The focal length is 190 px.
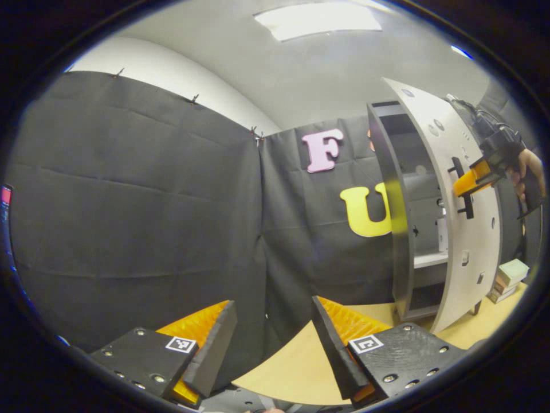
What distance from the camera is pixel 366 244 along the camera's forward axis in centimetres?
91.4

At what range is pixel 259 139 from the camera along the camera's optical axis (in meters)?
1.604

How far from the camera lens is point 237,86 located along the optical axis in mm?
2172

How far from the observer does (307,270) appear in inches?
40.85

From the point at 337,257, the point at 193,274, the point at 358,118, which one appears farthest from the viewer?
the point at 358,118

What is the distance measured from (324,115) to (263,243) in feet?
9.554

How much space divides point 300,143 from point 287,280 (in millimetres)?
1150

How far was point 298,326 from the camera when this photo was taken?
38.24 inches

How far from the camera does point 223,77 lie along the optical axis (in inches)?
75.10

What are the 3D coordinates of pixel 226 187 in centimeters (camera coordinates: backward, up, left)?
(-111.8, 13.8, 30.8)

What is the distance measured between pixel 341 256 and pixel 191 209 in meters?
0.869

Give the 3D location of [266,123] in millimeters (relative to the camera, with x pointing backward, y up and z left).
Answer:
(-2844, 1625, 139)

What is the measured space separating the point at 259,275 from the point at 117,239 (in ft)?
2.871

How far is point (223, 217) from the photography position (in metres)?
1.028

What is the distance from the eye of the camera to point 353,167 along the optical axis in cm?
110.8

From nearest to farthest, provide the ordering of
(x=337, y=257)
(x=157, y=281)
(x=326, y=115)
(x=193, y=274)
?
1. (x=157, y=281)
2. (x=193, y=274)
3. (x=337, y=257)
4. (x=326, y=115)

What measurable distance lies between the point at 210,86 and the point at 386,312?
2810 millimetres

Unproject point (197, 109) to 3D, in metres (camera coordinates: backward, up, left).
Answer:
(-1.014, 0.756, 0.526)

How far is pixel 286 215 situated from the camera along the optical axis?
121.6 centimetres

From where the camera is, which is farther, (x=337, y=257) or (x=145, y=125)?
(x=337, y=257)

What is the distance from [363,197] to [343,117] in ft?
2.633

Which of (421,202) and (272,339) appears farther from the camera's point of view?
(272,339)

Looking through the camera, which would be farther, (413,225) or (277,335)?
(277,335)
